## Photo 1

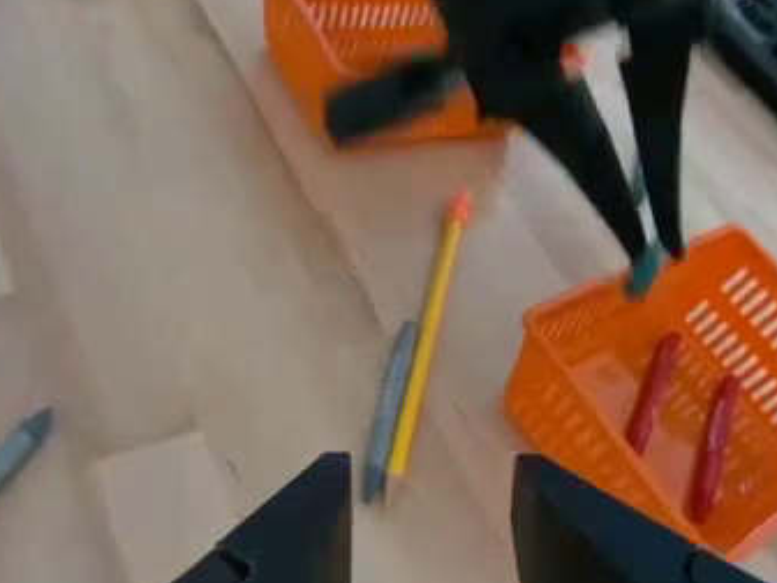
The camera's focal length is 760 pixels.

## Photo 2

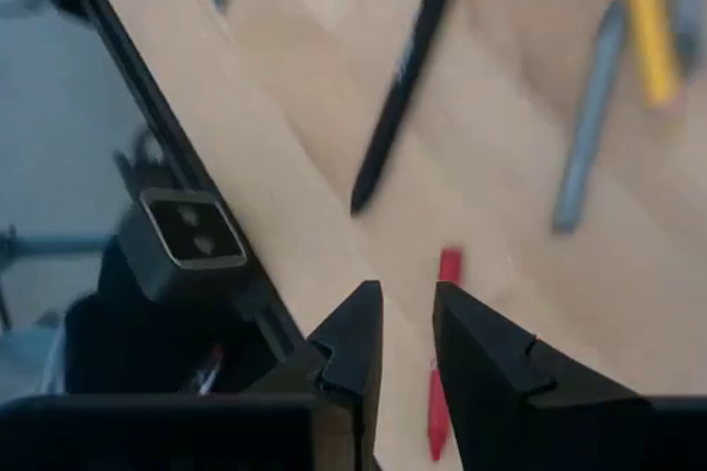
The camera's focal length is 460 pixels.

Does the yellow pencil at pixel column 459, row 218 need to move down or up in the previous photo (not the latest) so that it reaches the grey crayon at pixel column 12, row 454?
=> Down
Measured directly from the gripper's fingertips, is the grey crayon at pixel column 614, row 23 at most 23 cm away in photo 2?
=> Yes
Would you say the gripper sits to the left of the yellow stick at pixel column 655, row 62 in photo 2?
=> Yes
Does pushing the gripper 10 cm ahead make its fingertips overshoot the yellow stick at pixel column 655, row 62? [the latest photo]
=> Yes
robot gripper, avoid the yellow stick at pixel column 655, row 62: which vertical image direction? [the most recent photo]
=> Down
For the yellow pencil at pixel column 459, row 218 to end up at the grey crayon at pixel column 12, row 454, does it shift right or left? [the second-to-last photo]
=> Left
